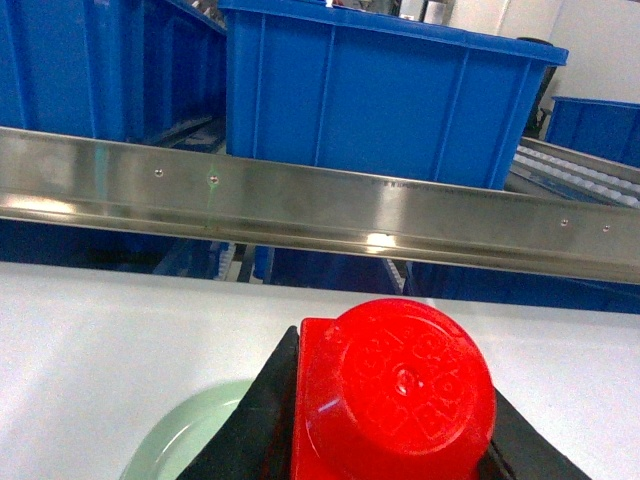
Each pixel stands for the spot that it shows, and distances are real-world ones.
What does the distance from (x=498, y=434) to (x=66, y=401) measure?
0.401 m

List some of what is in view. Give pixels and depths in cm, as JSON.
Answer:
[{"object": "pale green round plate", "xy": [191, 440], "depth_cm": 33.3}, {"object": "glossy red plastic brick", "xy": [395, 405], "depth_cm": 6.2}]

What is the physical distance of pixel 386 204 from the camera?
0.443m

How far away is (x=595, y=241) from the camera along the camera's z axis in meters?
0.496

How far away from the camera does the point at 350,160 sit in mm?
429

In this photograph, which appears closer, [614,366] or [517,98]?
[517,98]

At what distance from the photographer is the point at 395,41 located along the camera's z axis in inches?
14.97

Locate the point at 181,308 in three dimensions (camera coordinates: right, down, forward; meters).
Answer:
(-0.171, 0.070, 0.468)

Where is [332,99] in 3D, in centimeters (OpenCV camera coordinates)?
(0.6, -15.0, 40.0)

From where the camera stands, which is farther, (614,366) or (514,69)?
(614,366)

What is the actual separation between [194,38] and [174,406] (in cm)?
51.0

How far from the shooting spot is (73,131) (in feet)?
1.300

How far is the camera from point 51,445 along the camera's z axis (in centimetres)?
31.9

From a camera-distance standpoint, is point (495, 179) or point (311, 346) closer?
point (311, 346)

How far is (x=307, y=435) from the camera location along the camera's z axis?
67 mm

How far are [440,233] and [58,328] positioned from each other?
0.430 metres

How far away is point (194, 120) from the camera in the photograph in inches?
26.18

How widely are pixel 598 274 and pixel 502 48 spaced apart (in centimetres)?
32.3
